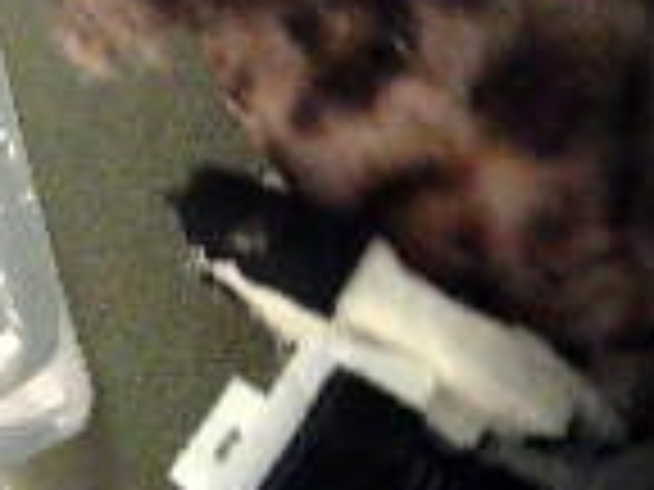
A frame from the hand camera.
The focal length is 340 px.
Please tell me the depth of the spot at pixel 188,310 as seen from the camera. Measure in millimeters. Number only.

116

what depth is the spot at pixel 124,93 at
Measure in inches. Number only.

5.1

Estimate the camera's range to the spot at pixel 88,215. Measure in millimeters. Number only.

128

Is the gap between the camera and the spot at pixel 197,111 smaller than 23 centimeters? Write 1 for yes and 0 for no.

1

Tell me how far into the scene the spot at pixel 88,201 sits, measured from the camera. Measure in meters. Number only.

0.129

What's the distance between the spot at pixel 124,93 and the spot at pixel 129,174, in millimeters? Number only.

39

